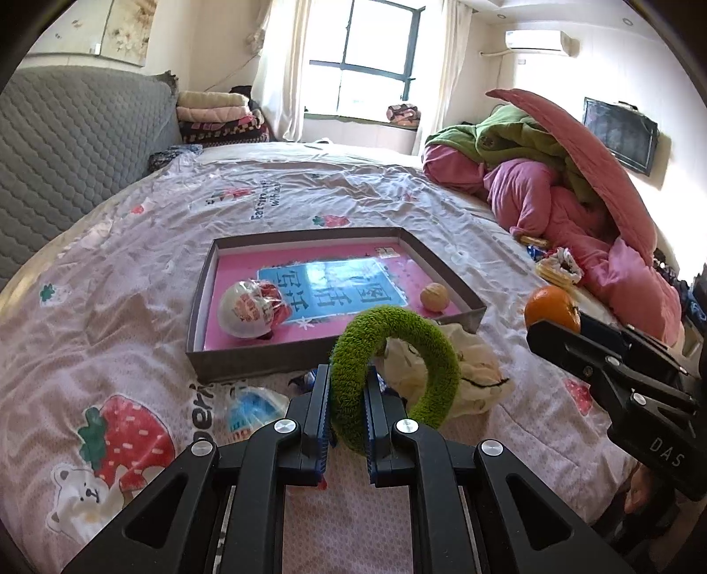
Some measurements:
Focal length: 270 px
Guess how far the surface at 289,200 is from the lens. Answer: Approximately 57.5cm.
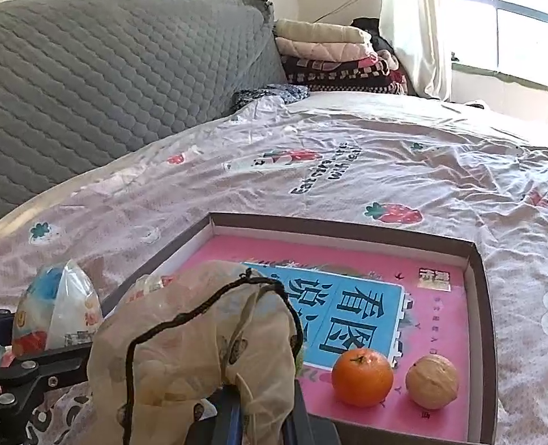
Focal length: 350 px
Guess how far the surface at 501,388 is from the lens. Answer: Approximately 18.8cm.
